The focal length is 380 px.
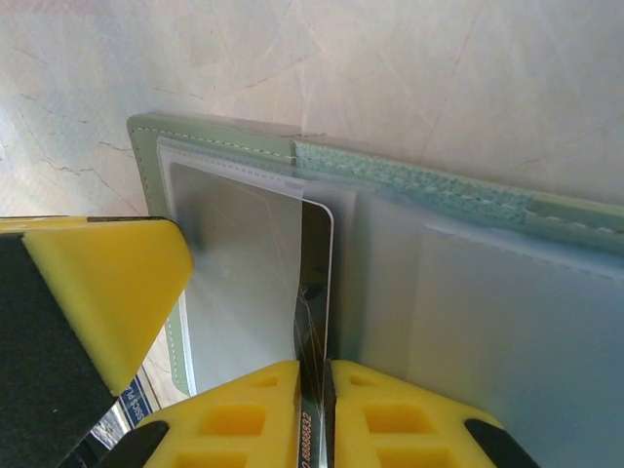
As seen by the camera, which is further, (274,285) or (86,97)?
(86,97)

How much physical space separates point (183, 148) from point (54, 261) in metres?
0.043

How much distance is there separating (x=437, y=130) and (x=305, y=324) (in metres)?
0.050

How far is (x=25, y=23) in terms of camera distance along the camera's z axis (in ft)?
0.410

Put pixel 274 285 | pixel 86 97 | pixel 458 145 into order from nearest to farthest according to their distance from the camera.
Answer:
1. pixel 458 145
2. pixel 274 285
3. pixel 86 97

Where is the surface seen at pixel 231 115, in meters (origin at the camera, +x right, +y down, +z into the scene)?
(-0.017, -0.027, 0.087)

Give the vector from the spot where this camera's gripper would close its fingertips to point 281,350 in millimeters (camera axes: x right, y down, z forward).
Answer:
(-8, -5, 7)

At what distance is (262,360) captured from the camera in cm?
10.8

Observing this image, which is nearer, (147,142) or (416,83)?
(416,83)

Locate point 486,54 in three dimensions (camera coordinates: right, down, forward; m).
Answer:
(0.025, -0.026, 0.054)

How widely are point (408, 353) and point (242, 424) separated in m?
0.034

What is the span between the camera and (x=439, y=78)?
0.193 feet

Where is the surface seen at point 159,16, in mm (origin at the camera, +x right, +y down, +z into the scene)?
(-35, -51, 89)

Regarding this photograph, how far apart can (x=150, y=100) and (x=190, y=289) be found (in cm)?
5.6

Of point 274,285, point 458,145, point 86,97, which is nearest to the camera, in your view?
point 458,145

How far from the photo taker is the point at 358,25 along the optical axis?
0.063 metres

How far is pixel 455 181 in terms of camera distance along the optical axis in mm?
61

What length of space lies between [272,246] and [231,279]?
0.85 inches

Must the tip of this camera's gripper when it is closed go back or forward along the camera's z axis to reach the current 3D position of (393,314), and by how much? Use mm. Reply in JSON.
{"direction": "back", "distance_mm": 19}

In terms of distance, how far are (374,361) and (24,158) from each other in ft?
0.587

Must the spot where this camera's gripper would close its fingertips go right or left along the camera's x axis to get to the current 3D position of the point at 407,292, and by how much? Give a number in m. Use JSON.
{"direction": "right", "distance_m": 0.017}

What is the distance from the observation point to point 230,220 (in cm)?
9.6

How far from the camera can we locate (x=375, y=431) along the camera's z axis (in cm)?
6.9

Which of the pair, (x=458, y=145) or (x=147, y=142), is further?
(x=147, y=142)

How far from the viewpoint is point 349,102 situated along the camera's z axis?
0.227 feet

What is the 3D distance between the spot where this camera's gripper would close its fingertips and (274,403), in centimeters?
2.6

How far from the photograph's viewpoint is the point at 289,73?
7.4 cm
